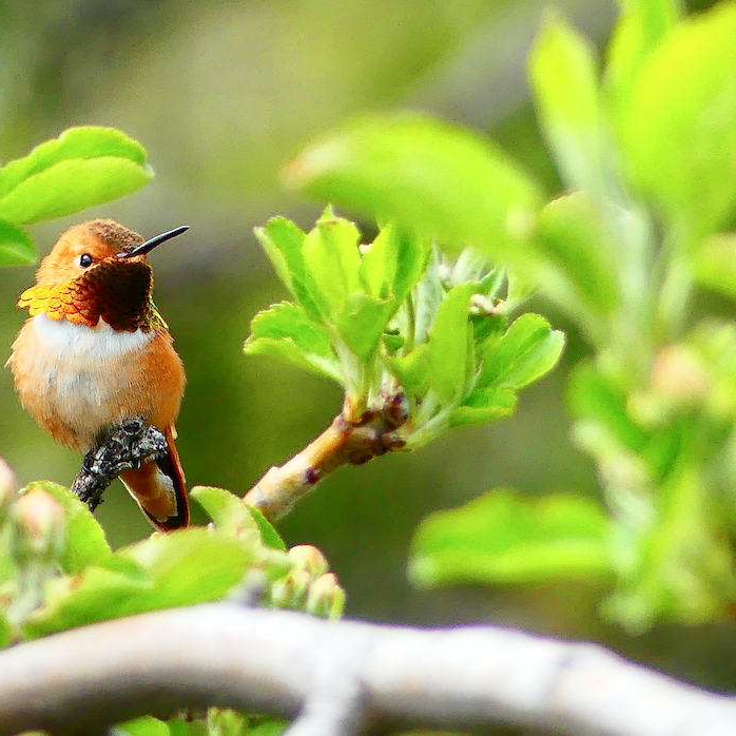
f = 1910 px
depth of the point at (594, 381)

Close to 32.3 cm.

camera to the sunlit leaf at pixel (514, 541) distance pls

Its depth is about 32.4 cm.

The green leaf at pixel (422, 181) nearer to the lens than the point at (38, 182)? (Y/N)

Y

Judging from the image, how far is the point at (544, 535) from the sunlit leaf at pixel (514, 541)?

Around 0.5 cm.

